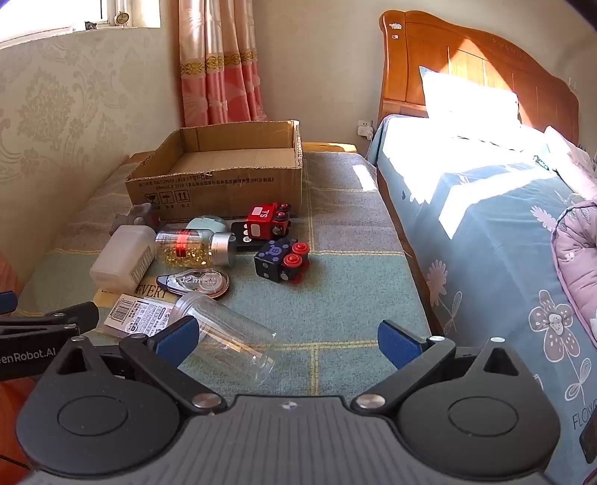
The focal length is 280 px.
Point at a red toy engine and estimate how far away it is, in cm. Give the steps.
Location: (268, 221)
Opposite edges: (246, 221), (289, 221)
Span in pixels = 289 - 246 = 43 px
Physical span: about 5.1 cm
Distance from the camera = focal length * physical span / span in pixels = 280 * 5.1 / 43 = 33.2 cm
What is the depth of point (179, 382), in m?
0.06
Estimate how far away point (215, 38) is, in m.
0.74
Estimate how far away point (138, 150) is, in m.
0.66
